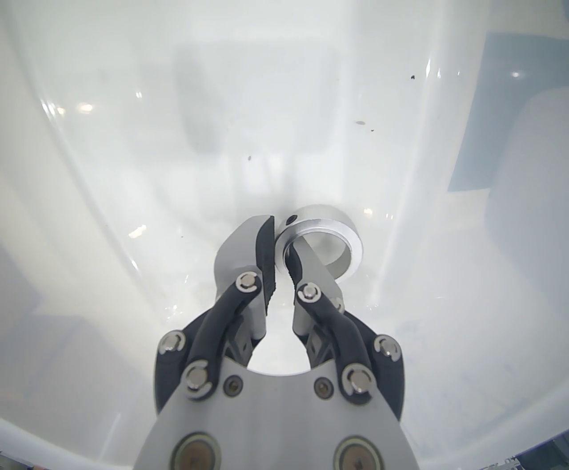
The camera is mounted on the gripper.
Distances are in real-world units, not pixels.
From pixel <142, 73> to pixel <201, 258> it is 96 mm.
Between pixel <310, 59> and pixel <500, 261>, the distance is 173 mm.
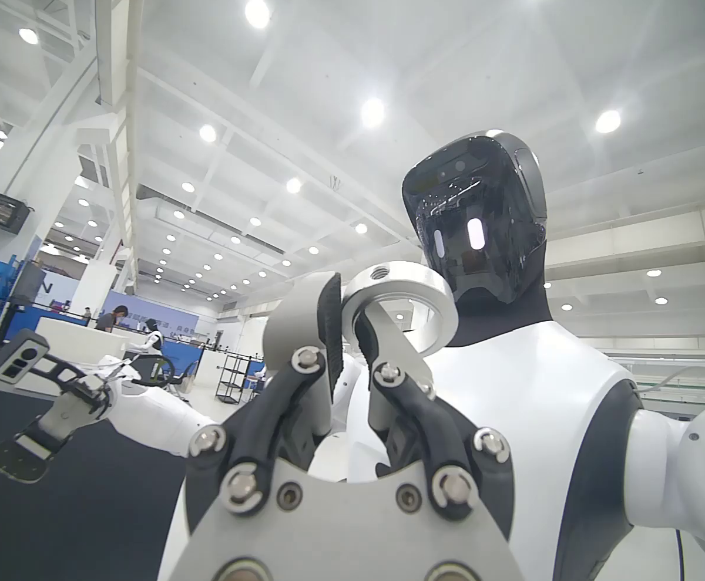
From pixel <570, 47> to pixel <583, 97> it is 597 mm.
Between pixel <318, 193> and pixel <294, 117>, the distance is 1425 mm.
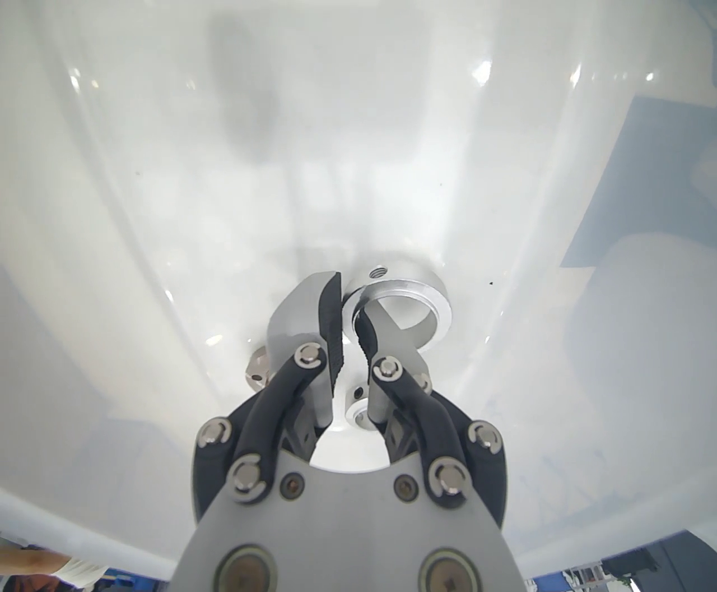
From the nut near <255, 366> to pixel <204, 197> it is 98 mm.
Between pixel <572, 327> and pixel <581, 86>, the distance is 121 mm.
